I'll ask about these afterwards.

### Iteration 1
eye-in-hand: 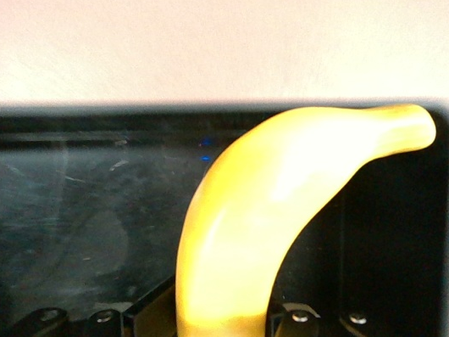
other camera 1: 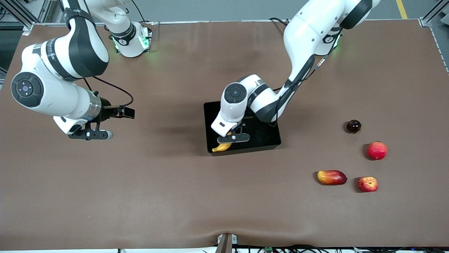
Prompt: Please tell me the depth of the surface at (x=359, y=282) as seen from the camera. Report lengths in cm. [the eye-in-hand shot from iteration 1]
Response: 21.4 cm

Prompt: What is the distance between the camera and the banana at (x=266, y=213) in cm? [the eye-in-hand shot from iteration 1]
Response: 10.0 cm


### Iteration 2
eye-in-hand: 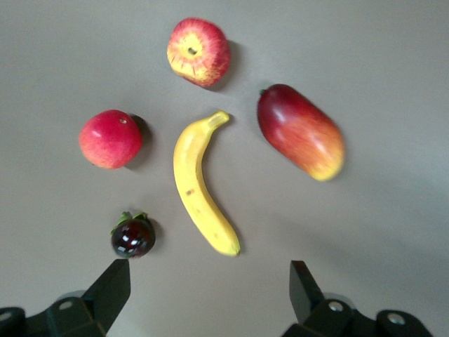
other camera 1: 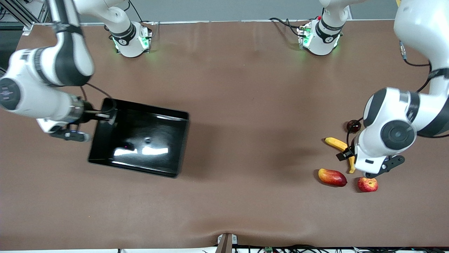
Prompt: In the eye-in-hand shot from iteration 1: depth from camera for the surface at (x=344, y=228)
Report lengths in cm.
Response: 22.3 cm

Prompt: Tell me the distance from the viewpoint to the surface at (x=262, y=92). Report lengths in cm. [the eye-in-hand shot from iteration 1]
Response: 21.9 cm

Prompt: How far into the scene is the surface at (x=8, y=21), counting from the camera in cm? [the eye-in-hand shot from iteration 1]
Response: 21.1 cm

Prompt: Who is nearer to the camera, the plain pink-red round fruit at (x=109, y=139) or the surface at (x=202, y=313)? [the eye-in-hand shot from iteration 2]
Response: the plain pink-red round fruit at (x=109, y=139)

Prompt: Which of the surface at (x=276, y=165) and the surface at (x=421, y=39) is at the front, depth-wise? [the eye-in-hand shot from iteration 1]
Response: the surface at (x=276, y=165)

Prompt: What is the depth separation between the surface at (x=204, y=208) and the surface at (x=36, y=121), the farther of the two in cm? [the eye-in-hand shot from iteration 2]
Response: 9.1 cm

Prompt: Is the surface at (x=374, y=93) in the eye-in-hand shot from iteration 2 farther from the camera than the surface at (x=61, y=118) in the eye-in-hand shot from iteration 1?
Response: yes

